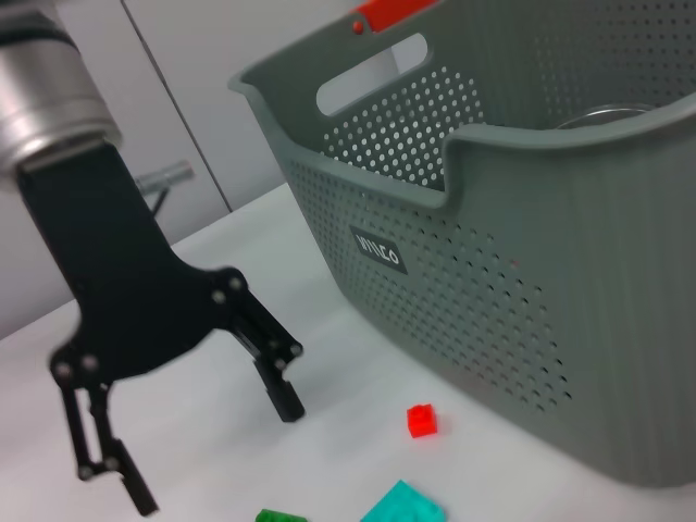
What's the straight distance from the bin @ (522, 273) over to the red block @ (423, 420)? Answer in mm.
152mm.
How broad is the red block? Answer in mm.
17mm.
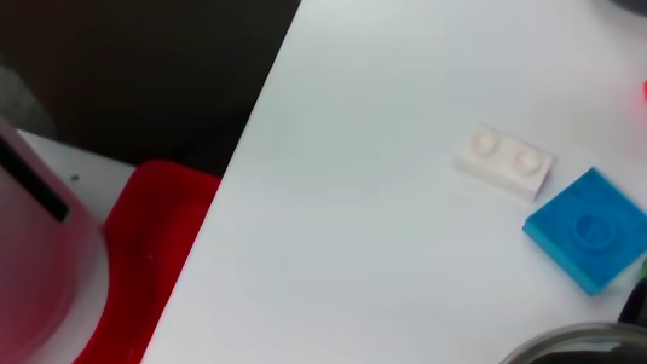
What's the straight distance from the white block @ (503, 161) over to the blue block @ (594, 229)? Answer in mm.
39mm.
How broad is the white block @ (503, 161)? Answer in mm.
20mm.
